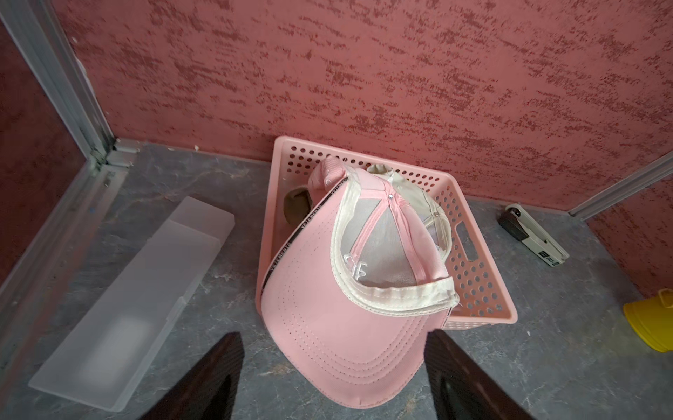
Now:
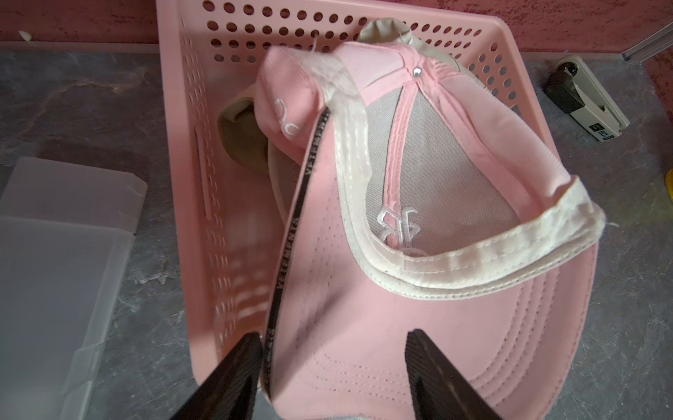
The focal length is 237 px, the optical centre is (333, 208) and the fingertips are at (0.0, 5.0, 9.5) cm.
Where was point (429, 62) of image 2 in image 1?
[397, 195]
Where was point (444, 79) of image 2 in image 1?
[402, 206]
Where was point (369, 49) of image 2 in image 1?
[369, 174]
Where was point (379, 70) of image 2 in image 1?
[371, 185]
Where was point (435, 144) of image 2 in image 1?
[389, 236]
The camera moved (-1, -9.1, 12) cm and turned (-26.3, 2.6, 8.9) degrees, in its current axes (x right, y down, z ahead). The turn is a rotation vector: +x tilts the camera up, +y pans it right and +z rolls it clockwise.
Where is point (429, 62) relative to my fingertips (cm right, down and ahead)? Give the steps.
Same point in image 1: (397, 195)
Lens distortion: small
Corrected for the turn = (397, 195) rotated by (26.3, -2.6, -8.9) degrees = (382, 64)
Shift in x = 382 - 429 = -47 px
Pixels from centre = 382 - 333 = 49 px
Depth = (focal length × move right - pixels from centre × move ahead) / shift = (237 × (-1) - 49 × 12) / (-47) = (-237 - 588) / (-47) = -825 / (-47) = 17.6 cm
Right of the camera ≈ 7.1 cm
Down from the camera ≈ -10.2 cm
Offset = (right, down, depth) - fingertips = (7.1, -10.2, 17.6) - (0.0, 5.0, 9.5) = (7.1, -15.2, 8.1) cm
Between the fingers? no
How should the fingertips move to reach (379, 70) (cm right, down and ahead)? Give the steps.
Same point in image 1: (371, 185)
Lens distortion: small
Corrected for the turn = (371, 185) rotated by (26.3, -2.6, -8.9) degrees = (351, 56)
Shift in x = 351 - 379 = -28 px
Pixels from centre = 351 - 333 = 18 px
Depth = (focal length × move right - pixels from centre × move ahead) / shift = (237 × (-1) - 18 × 12) / (-28) = (-237 - 216) / (-28) = -453 / (-28) = 16.2 cm
Right of the camera ≈ 3.1 cm
Down from the camera ≈ -8.8 cm
Offset = (right, down, depth) - fingertips = (3.1, -8.8, 16.2) - (0.0, 5.0, 9.5) = (3.1, -13.8, 6.7) cm
Between the fingers? no
